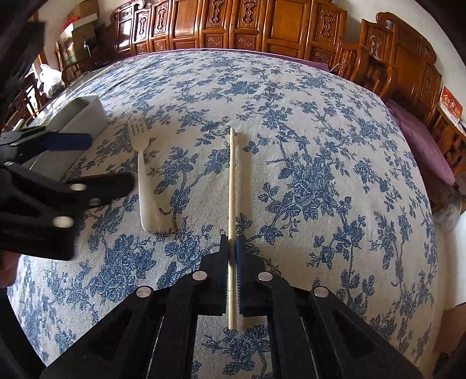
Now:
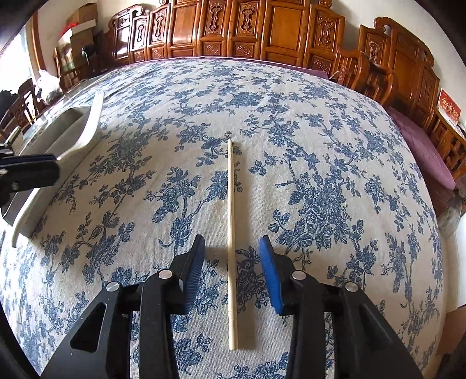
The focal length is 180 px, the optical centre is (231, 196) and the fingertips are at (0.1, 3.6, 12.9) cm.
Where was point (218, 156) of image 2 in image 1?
[215, 137]
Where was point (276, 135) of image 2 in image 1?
[270, 119]
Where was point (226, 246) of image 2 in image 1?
[220, 213]
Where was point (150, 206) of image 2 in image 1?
[153, 180]
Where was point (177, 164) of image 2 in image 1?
[178, 144]
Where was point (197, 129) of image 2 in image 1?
[197, 114]
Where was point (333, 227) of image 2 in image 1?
[320, 200]
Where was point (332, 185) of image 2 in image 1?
[321, 164]
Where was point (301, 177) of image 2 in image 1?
[291, 156]
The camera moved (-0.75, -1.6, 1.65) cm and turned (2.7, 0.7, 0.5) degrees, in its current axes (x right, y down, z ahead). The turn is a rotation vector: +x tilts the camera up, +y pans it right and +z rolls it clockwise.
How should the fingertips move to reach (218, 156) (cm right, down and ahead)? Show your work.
Same point in image 1: (215, 137)
Lens distortion: too large to triangulate
Depth by eye ≈ 18.1 cm
Right of the camera = (x − centre x) × depth / focal length = (218 − 231) × 18.1 / 180 = -1.3 cm
Down from the camera = (y − centre y) × depth / focal length = (156 − 196) × 18.1 / 180 = -4.0 cm
From the fingertips = (right, down, depth) − fingertips = (-1.3, -4.0, 18.1) − (0.1, 3.6, 12.9) = (-1.4, -7.6, 5.2) cm
Would the fingertips close on that exact spot? no
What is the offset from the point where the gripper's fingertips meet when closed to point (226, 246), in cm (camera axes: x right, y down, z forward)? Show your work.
Same point in image 1: (220, 213)
Lens distortion: small
Without the rotation = (220, 213) rotated by (-2.7, -0.7, -0.5) degrees = (218, 222)
Shift in y = 222 − 246 = -24 px
Pixels from centre = 222 − 196 = 26 px
Depth = (focal length × move down − pixels from centre × move ahead) / shift = (180 × (-1.6) − 26 × 1.65) / (-24) = (-288 − 42.9) / (-24) = -330.9 / (-24) = 13.8 cm
Right of the camera = (x − centre x) × depth / focal length = (226 − 231) × 13.8 / 180 = -0.4 cm
Down from the camera = (y − centre y) × depth / focal length = (246 − 196) × 13.8 / 180 = 3.8 cm
From the fingertips = (right, down, depth) − fingertips = (-0.4, 3.8, 13.8) − (0.1, 3.6, 12.9) = (-0.5, 0.2, 0.9) cm
Would the fingertips close on that exact spot? maybe
